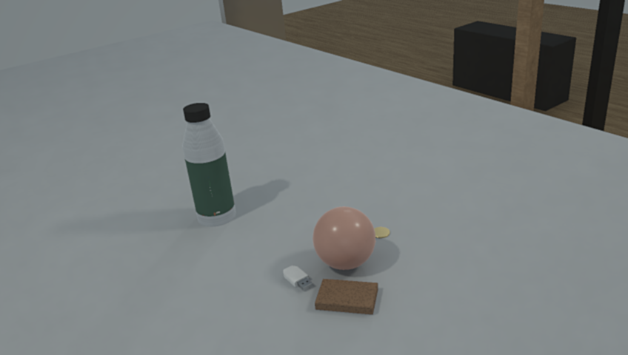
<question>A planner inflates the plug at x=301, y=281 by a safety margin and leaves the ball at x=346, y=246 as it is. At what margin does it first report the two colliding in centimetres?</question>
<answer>2.1 centimetres</answer>
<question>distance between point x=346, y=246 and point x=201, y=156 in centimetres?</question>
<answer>21.0 centimetres</answer>
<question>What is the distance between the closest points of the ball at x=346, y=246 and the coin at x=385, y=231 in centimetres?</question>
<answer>3.3 centimetres</answer>
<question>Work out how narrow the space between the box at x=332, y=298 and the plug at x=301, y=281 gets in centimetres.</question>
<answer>1.0 centimetres</answer>
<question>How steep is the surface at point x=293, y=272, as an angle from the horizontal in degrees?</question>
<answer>1°</answer>
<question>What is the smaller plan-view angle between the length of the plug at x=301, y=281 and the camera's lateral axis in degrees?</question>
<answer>55°</answer>
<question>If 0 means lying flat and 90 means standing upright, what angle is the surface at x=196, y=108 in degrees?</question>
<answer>2°</answer>
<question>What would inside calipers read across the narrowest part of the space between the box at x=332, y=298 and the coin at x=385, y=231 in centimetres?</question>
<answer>9.1 centimetres</answer>
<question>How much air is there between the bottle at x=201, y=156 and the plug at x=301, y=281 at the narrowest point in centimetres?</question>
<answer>13.5 centimetres</answer>
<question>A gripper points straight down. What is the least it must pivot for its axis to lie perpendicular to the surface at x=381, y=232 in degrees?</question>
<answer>0°</answer>
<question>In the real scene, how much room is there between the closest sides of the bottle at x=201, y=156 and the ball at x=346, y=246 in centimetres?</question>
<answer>14.1 centimetres</answer>
